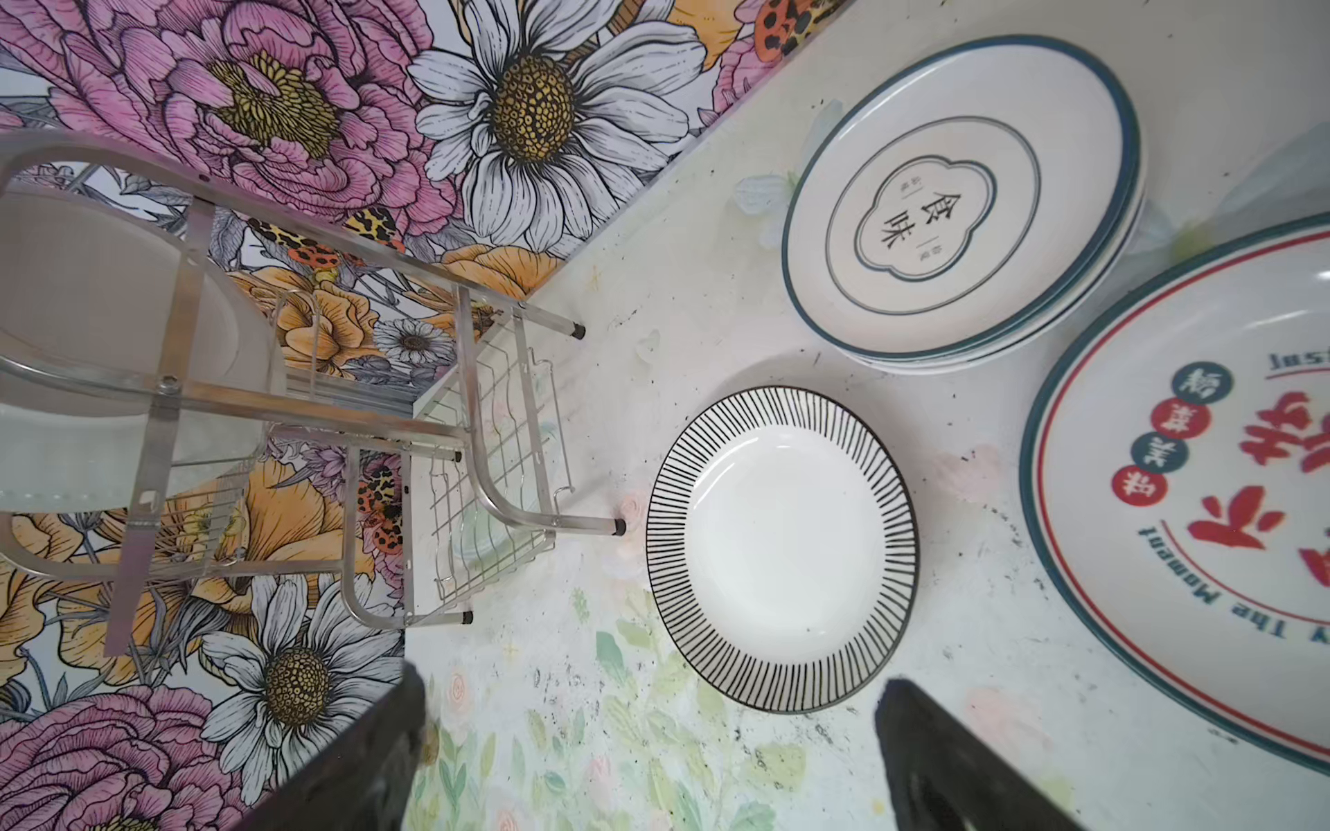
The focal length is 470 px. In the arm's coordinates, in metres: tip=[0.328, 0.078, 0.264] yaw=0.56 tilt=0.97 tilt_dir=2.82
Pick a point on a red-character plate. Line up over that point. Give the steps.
Red-character plate: at (1175, 454)
Going straight down, the gripper lands at: (938, 606)
Gap right in the picture ≈ 0.107 m
Gap up in the picture ≈ 0.070 m
Picture right, in the arm's axes = (cos(yaw), sin(yaw)) = (cos(0.56), sin(0.56)) = (0.847, 0.531)
Picture up, in the arm's axes = (-sin(yaw), cos(yaw)) = (-0.531, 0.847)
Move = gap right · picture right + gap up · picture up = 0.107 · (0.847, 0.531) + 0.070 · (-0.531, 0.847) = (0.053, 0.116) m
Target = tip + move = (0.328, 0.078) + (0.053, 0.116) = (0.381, 0.194) m
Length of the move = √(0.053² + 0.116²) = 0.128 m
Already lined up (within 0.02 m)? 0.128 ≥ 0.02, so no
